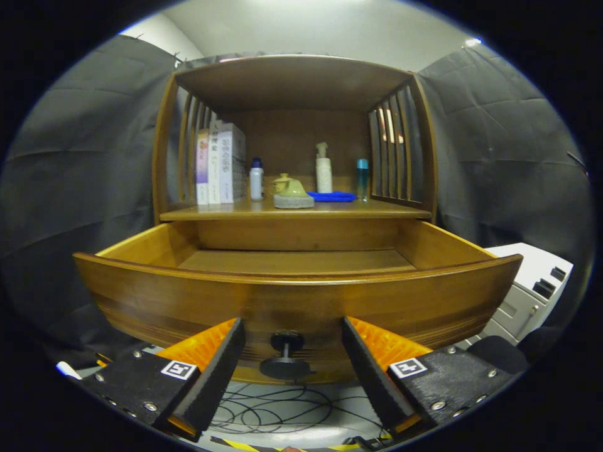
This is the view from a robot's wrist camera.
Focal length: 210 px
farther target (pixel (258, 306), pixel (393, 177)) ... Pixel (393, 177).
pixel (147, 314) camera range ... 138mm.
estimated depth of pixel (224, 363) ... 82mm.
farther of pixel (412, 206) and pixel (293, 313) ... Pixel (412, 206).
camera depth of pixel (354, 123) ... 642mm.
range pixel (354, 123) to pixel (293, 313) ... 739mm.
